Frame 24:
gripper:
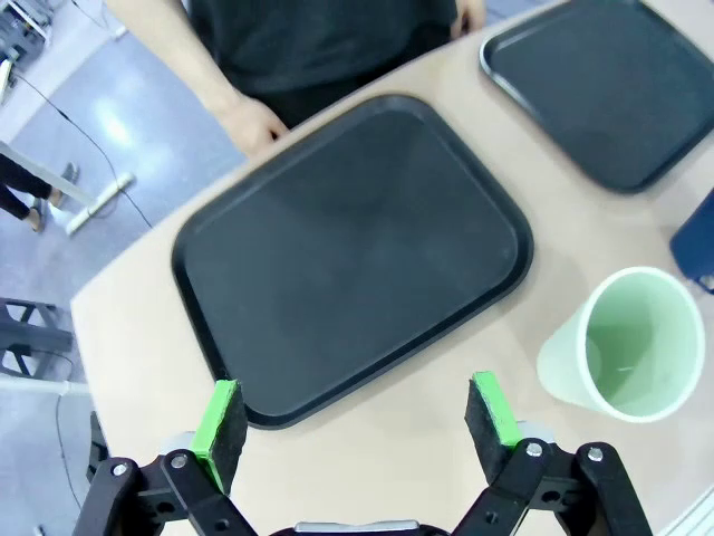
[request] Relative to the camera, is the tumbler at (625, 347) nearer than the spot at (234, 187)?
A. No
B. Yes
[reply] B
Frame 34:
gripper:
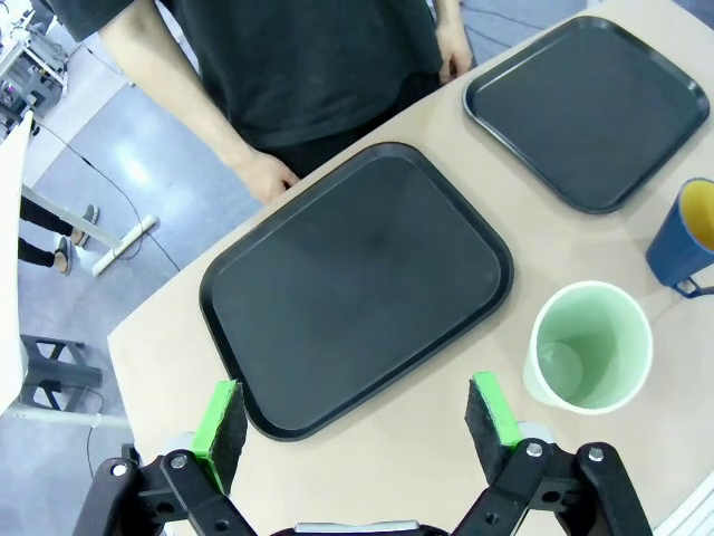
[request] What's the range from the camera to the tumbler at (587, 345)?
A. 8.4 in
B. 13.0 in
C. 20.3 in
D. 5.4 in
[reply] B
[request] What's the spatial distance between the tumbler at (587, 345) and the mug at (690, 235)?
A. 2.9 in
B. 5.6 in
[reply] B
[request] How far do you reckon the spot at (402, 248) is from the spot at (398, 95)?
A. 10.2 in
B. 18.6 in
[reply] A
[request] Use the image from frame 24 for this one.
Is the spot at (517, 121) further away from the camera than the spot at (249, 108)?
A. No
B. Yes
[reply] A
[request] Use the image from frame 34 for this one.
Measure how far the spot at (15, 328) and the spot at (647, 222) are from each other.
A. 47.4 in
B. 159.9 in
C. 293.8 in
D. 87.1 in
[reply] A
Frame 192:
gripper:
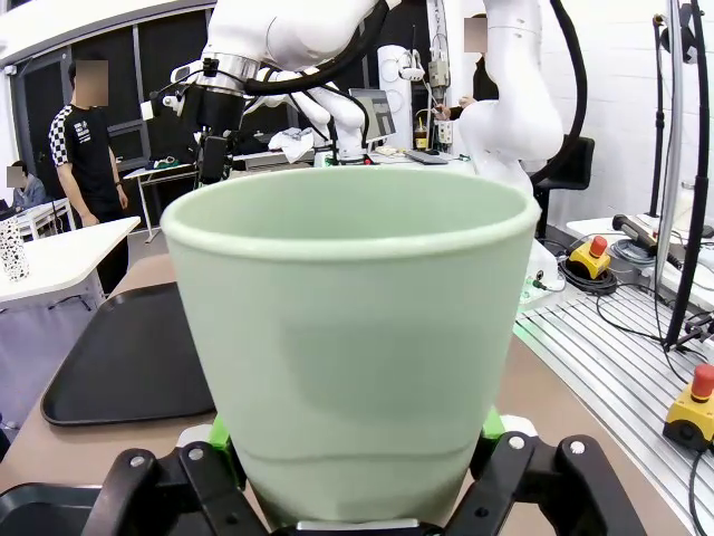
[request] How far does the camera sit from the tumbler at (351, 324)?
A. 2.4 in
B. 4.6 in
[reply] A
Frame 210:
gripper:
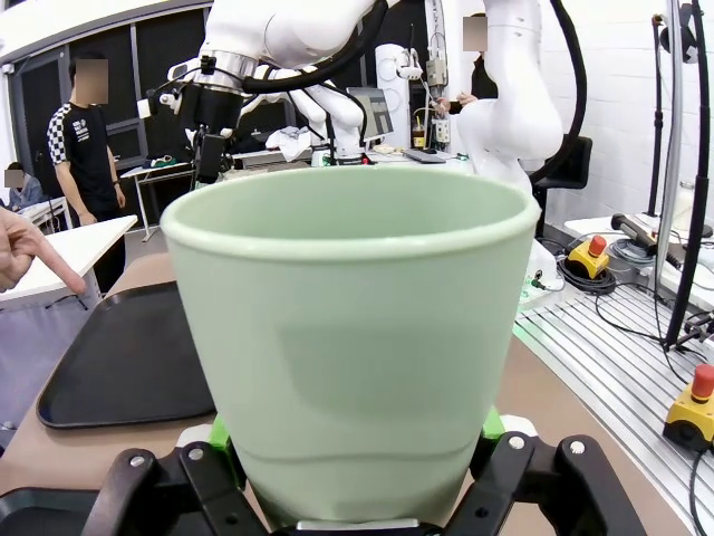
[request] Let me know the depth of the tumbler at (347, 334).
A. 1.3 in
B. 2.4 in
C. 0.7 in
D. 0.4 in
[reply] B
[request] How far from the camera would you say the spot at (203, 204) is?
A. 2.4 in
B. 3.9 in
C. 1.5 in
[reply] B
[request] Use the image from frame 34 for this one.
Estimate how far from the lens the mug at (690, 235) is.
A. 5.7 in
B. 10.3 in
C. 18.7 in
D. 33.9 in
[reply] B
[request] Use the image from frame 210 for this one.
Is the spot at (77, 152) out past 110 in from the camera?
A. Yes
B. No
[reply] B
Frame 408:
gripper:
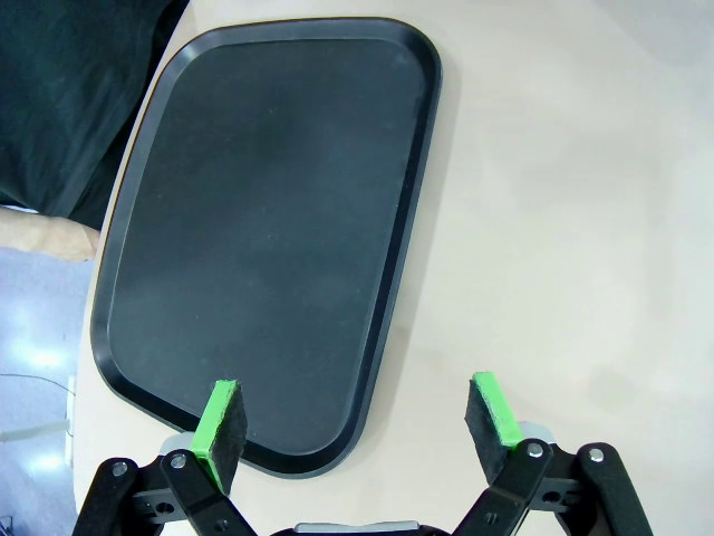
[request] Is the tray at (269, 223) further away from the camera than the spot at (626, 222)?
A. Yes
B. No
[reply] A
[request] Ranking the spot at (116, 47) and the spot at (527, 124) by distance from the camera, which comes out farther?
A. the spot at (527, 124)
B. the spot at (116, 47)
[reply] B
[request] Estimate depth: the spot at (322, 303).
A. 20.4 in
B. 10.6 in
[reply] B
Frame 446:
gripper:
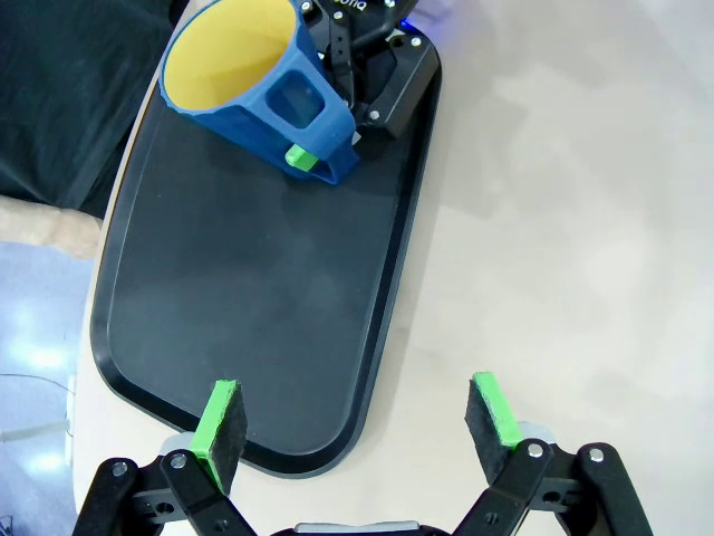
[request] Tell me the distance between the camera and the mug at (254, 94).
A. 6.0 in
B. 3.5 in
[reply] A
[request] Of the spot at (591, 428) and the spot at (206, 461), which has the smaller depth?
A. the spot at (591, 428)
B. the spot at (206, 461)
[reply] B
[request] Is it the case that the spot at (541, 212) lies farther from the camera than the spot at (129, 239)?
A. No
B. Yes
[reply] A
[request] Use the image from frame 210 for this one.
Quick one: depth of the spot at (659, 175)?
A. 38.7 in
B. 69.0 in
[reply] B
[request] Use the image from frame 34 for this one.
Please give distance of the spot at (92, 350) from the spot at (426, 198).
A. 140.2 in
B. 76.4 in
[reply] B
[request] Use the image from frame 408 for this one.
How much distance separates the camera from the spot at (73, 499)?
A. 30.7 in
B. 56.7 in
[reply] B
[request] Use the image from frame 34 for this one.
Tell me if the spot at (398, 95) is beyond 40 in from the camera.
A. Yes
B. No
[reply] B
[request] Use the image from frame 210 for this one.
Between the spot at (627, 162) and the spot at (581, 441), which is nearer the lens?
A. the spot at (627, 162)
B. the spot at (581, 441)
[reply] B
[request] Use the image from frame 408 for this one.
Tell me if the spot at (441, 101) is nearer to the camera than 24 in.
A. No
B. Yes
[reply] B
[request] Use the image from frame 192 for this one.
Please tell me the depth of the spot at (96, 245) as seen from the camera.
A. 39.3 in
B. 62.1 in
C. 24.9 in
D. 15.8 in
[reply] A
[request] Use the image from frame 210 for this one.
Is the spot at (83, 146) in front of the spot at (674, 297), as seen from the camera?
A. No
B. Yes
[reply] A
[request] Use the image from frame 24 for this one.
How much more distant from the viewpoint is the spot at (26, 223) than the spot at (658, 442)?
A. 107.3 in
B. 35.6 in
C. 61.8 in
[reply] C
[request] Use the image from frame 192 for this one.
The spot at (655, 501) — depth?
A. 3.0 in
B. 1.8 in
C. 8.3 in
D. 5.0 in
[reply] C
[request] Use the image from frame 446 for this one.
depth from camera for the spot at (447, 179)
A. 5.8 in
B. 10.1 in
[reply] B
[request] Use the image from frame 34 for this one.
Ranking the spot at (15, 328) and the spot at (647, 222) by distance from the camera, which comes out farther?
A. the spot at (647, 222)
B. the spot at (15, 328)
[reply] B
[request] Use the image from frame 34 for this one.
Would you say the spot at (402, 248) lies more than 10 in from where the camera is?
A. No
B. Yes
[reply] B
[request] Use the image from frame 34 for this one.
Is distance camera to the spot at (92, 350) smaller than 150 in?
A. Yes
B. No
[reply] A
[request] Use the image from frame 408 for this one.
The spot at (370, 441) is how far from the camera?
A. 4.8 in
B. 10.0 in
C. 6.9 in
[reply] B
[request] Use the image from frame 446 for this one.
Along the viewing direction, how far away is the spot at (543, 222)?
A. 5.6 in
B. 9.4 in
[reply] B
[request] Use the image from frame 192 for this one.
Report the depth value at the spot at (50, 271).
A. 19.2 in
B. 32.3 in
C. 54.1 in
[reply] B
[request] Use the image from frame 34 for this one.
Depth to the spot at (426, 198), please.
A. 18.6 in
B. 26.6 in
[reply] A
